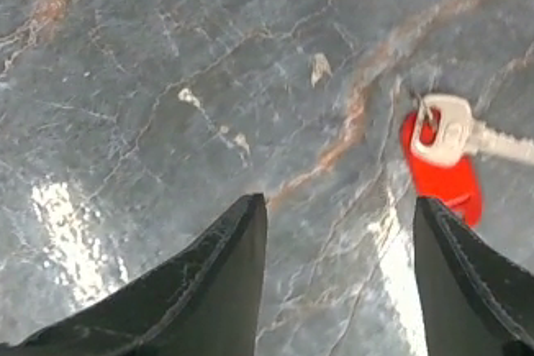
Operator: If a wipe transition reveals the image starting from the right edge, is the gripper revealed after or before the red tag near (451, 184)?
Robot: After
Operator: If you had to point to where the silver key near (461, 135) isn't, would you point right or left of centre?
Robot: Left
